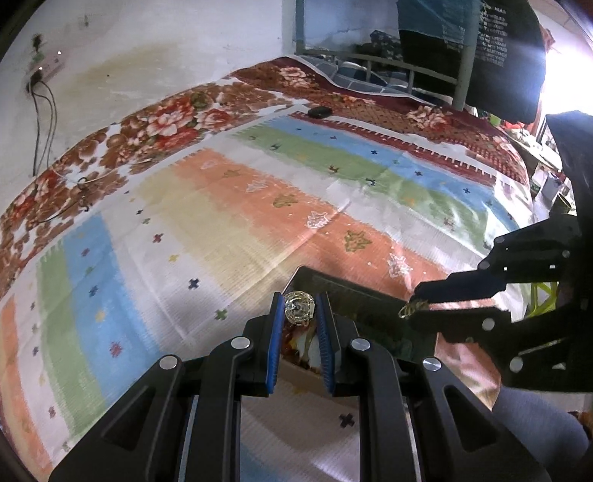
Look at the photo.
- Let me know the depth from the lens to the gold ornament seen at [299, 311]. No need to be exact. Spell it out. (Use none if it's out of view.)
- twelve centimetres
